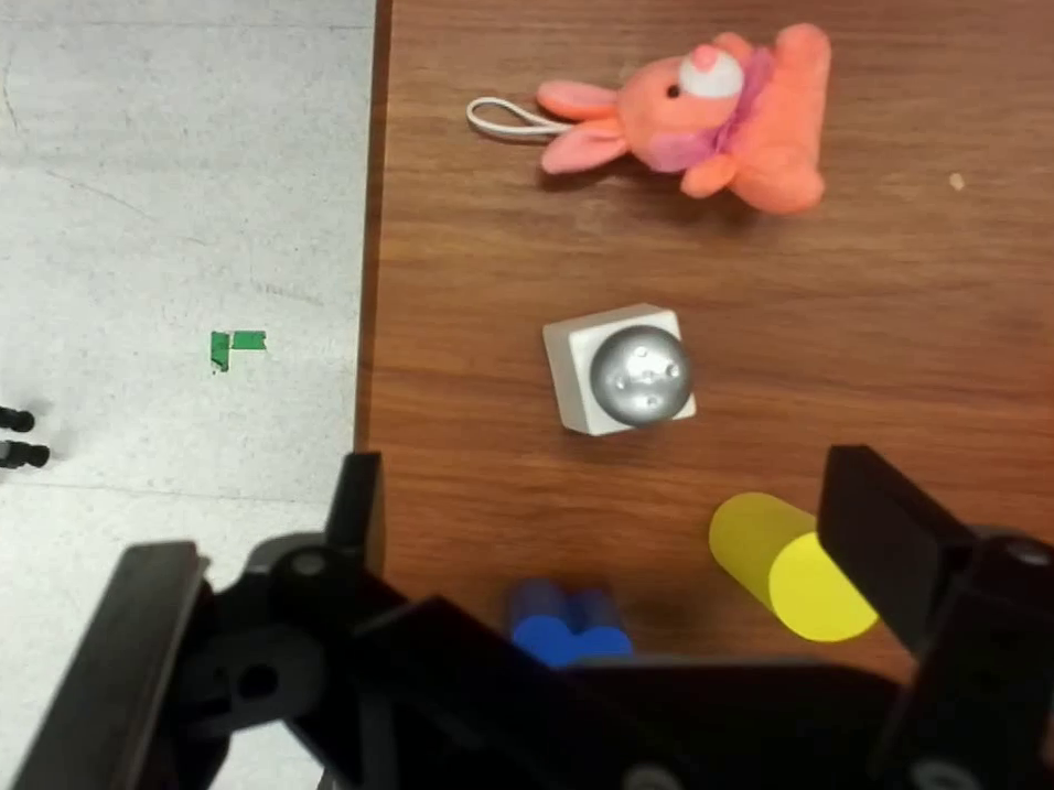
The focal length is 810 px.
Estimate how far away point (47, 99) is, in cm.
106.6
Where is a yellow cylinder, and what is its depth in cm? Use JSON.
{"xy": [766, 549], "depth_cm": 22.1}
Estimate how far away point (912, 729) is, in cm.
7.5
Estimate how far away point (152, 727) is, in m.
0.085
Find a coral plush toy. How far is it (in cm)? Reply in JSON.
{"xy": [712, 114], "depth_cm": 23.9}
